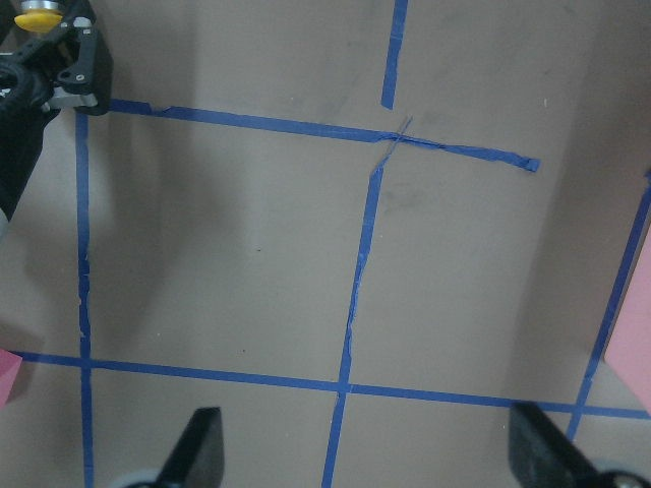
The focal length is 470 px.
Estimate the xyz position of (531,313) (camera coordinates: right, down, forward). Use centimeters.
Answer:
(19.1, 6.4, 44.0)

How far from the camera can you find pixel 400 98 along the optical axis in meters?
0.382

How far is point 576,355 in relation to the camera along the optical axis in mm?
454

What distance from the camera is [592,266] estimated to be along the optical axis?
428 millimetres

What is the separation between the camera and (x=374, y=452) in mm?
483

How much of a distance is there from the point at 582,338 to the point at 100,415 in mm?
473

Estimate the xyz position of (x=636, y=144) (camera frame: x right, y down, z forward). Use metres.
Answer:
(0.261, -0.085, 0.397)

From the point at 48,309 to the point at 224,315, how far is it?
160 millimetres

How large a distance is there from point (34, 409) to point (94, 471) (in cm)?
8.9

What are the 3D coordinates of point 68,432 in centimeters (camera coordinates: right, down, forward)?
(-25.7, 18.7, 46.9)

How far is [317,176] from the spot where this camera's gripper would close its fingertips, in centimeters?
26.6

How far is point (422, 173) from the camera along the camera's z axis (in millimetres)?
400

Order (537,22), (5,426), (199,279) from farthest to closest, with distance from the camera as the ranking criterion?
(5,426)
(199,279)
(537,22)

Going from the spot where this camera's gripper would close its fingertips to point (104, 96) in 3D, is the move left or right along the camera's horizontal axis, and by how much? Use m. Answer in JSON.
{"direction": "left", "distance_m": 0.158}

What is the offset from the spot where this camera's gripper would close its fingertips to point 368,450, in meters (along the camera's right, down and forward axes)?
(0.031, 0.152, 0.321)

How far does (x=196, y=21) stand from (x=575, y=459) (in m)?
0.371

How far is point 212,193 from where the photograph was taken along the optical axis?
0.402m

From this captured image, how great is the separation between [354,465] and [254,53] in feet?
1.325

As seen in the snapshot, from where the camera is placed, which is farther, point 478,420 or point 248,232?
point 478,420

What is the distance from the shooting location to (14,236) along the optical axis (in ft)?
1.343

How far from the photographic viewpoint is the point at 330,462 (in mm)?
485

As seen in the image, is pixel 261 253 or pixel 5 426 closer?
pixel 261 253

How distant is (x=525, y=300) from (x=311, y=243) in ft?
0.672

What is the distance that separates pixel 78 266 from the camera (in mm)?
418

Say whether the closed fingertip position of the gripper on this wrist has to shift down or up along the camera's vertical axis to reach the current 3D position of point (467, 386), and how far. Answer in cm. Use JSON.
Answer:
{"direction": "down", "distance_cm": 8.1}

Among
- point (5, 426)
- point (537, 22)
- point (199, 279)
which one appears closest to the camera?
point (537, 22)

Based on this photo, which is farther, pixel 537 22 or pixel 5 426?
pixel 5 426
